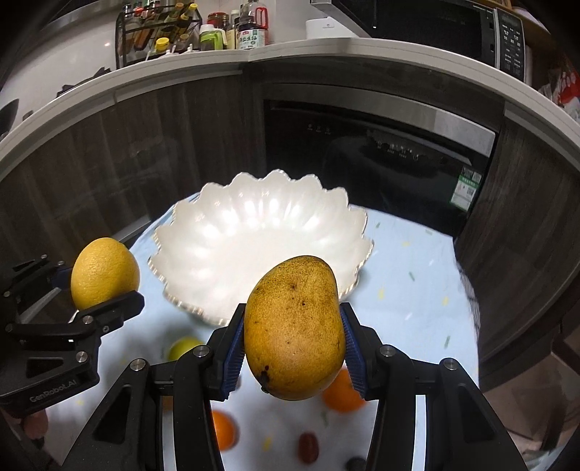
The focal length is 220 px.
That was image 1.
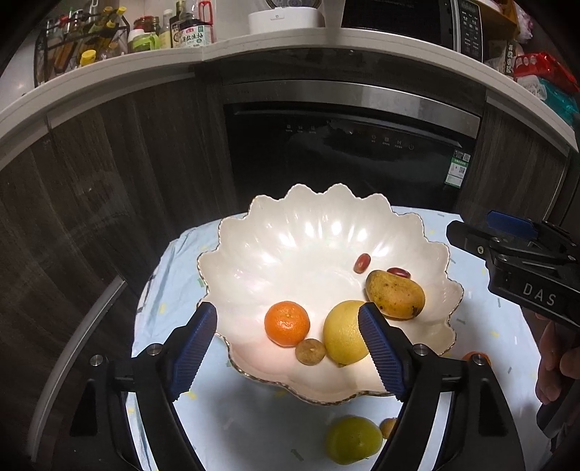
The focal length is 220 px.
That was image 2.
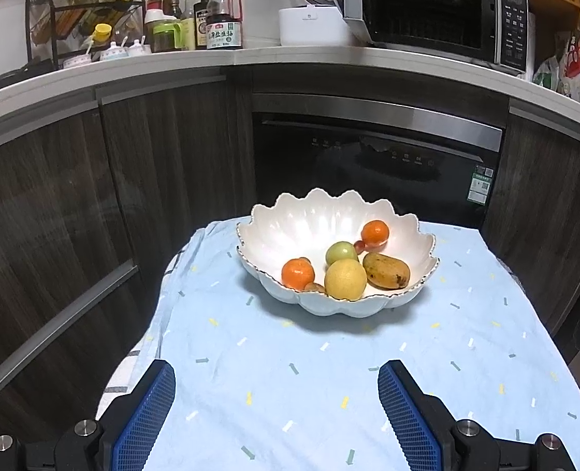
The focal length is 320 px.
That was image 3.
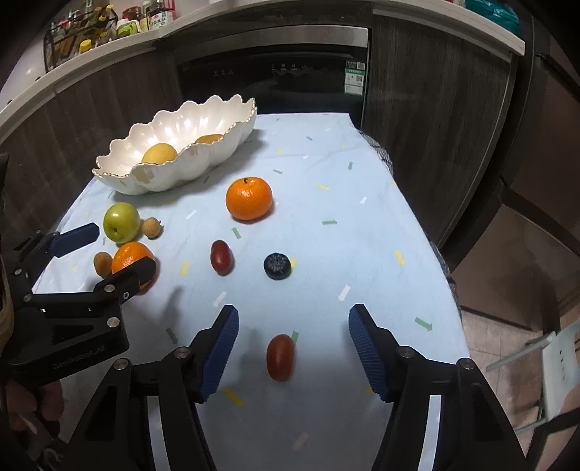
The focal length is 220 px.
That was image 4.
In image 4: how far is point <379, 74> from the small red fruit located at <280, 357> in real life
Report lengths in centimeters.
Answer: approximately 52.6cm
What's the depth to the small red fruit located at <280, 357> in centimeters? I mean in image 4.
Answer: approximately 12.5cm
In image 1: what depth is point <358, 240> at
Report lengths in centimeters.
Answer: approximately 27.1cm
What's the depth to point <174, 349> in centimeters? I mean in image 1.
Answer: approximately 17.8cm
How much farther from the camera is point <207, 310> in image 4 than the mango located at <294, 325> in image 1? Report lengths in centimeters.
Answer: 7.4cm
